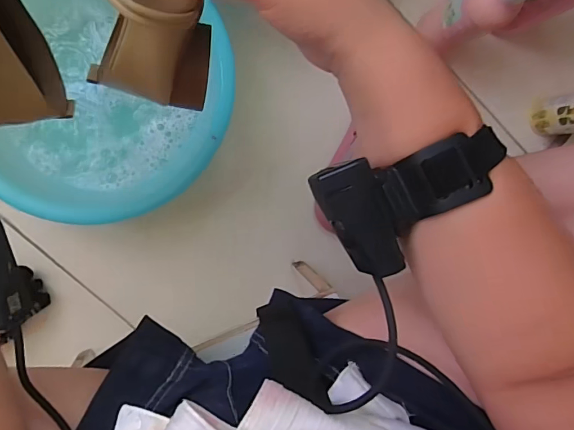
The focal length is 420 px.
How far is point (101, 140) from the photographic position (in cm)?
52.3

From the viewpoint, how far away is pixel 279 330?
349mm

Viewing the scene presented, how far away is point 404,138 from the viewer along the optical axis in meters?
0.24

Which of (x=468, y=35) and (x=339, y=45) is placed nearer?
(x=339, y=45)

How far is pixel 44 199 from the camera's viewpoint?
0.46 m

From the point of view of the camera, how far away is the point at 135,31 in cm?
26.5

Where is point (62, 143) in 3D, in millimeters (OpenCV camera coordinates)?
(-288, -92, 517)

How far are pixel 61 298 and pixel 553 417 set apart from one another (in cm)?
55.2

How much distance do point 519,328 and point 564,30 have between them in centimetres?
63.8

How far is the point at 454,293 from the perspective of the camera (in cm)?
25.7

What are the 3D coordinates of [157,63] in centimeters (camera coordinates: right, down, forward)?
(-9.5, -11.2, 29.9)

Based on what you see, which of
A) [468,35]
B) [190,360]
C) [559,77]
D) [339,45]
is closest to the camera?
[339,45]

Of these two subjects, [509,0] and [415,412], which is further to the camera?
[509,0]

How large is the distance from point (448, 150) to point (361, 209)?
0.182 ft

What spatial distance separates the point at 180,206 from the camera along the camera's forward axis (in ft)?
1.91

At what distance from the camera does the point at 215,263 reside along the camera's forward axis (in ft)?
1.96

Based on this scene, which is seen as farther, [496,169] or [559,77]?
[559,77]

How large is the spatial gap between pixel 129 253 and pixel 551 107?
0.64m

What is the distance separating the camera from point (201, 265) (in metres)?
0.59

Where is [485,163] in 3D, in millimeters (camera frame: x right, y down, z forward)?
(105, -28, 232)

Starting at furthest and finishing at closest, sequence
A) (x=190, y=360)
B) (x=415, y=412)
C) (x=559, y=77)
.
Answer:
(x=559, y=77) → (x=190, y=360) → (x=415, y=412)

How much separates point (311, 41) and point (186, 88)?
0.465 feet

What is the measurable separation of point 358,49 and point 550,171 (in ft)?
0.66
